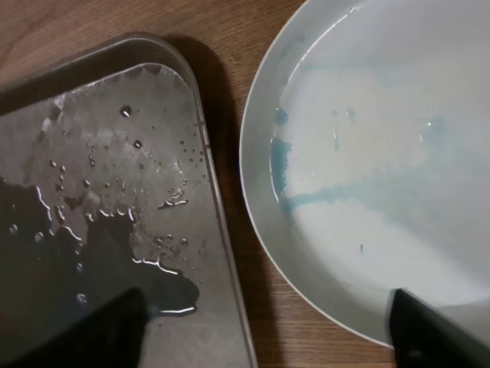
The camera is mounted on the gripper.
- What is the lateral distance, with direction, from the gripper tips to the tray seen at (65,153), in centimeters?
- 15.4 cm left
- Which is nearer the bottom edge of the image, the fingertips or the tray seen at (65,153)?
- the fingertips
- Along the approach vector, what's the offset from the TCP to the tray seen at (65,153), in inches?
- 6.4 in
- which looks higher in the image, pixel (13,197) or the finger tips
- pixel (13,197)
